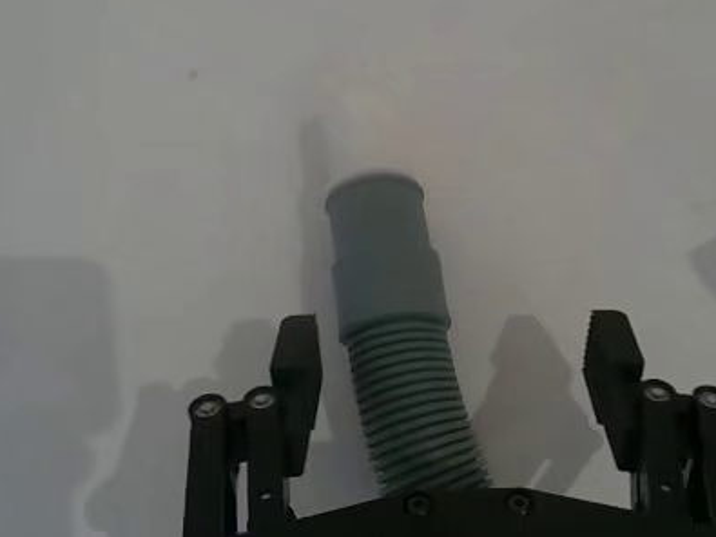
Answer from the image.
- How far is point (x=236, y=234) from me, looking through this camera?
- roughly 19.4 centimetres
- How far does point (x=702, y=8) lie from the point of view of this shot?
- roughly 21.8 centimetres
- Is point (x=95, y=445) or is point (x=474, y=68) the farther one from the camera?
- point (x=474, y=68)
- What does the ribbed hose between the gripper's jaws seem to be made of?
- Plastic or rubber
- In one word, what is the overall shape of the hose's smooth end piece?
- Cylindrical
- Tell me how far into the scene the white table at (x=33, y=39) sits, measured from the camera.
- roughly 21.6 centimetres
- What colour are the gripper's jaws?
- Black
